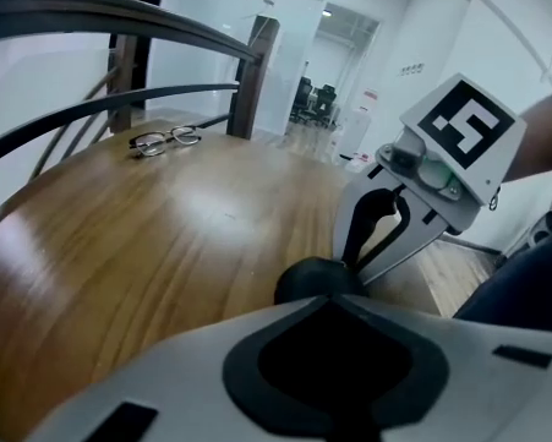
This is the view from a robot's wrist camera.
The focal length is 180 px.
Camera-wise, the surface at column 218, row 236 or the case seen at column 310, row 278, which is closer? The case seen at column 310, row 278
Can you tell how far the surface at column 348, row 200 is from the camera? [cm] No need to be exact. 16 cm
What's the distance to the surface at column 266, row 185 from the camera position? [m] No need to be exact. 0.29 m
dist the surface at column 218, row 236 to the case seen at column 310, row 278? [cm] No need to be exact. 11 cm
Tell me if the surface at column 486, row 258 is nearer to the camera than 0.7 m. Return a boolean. False
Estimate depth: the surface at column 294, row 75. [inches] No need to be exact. 98 in
